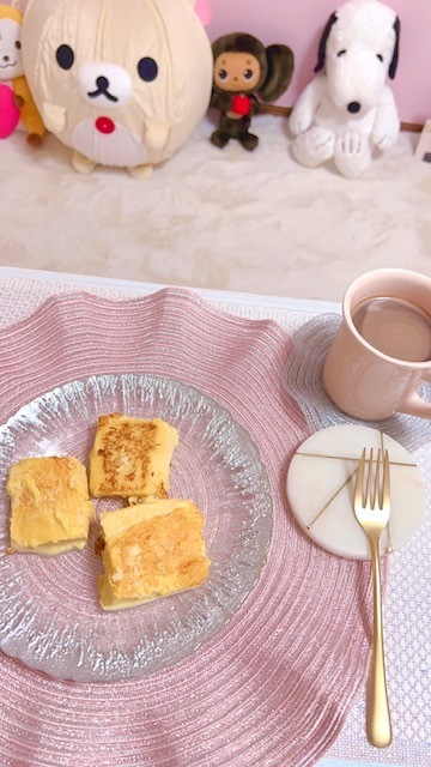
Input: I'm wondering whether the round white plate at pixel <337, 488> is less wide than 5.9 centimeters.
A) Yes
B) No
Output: B
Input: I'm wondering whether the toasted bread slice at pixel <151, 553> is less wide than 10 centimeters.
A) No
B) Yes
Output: B
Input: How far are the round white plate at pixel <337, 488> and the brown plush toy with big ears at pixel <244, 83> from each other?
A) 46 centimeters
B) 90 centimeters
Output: B
